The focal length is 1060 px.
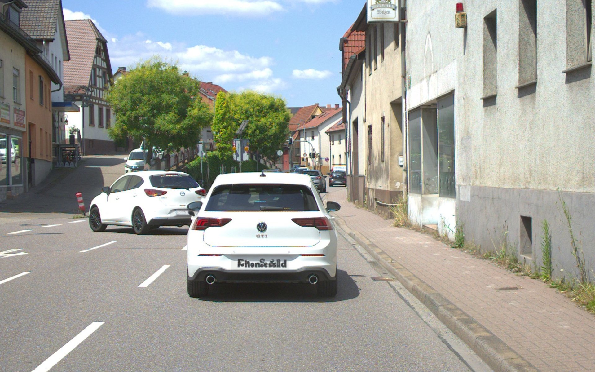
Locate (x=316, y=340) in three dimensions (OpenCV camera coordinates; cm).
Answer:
(18, 138, 931)

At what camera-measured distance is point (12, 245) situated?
70.9 feet

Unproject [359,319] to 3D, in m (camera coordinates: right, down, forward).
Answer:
(0.63, 1.36, 10.60)

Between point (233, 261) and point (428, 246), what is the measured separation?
24.0 ft

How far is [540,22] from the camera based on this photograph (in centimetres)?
1338

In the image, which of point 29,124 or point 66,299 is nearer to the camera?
point 66,299

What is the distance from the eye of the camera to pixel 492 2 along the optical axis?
15.6 metres

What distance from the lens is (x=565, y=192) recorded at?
34.3 ft

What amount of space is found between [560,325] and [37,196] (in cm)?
3905

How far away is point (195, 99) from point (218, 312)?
46452 millimetres

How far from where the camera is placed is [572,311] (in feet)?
31.8

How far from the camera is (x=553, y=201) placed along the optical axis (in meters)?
12.1

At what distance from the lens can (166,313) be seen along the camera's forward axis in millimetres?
11034

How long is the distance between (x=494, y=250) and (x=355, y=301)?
386 centimetres

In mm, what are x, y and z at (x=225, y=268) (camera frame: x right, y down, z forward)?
(-752, 922, 11394)

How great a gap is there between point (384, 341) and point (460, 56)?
9850 millimetres

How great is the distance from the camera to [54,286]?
13.1 m

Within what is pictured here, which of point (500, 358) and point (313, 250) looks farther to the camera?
point (313, 250)

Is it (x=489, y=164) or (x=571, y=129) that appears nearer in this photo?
(x=571, y=129)

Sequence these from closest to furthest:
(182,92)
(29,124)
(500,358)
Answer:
(500,358)
(29,124)
(182,92)

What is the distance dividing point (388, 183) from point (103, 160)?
43.2 metres

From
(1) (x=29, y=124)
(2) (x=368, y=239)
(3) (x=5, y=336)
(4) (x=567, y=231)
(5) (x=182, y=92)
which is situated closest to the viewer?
(3) (x=5, y=336)

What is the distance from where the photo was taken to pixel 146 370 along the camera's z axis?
25.6 ft
